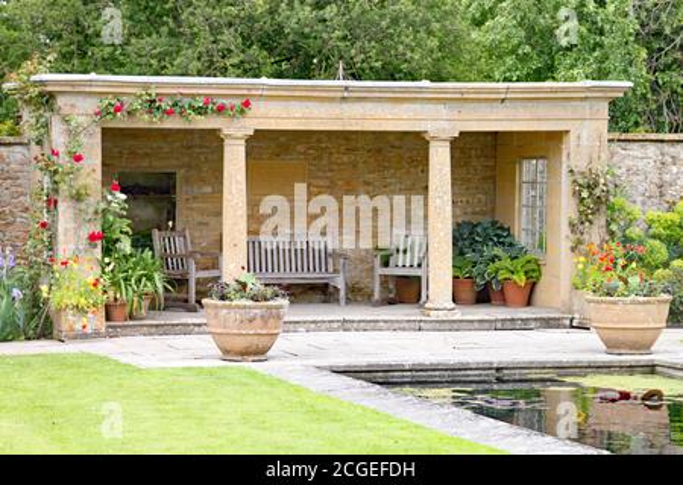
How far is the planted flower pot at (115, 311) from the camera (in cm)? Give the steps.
Edge pixels: (105, 311), (128, 311)
True size: about 25.5 cm
Apparent size = 128 - 105 = 23 px
Focal length: about 1580 px
Depth = focal length * true size / apparent size = 1580 * 25.5 / 23 = 1751.7 cm
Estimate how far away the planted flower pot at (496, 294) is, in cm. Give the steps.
Edge pixels: (491, 284), (491, 304)
True size: about 26.0 cm
Apparent size = 304 - 284 = 20 px
Depth = focal length * true size / apparent size = 1580 * 26.0 / 20 = 2054.0 cm
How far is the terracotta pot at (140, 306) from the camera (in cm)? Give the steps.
Edge pixels: (144, 294), (137, 319)
True size: about 30.1 cm
Apparent size = sqrt((144 - 137)^2 + (319 - 294)^2) = 26 px
Depth = focal length * true size / apparent size = 1580 * 30.1 / 26 = 1829.2 cm
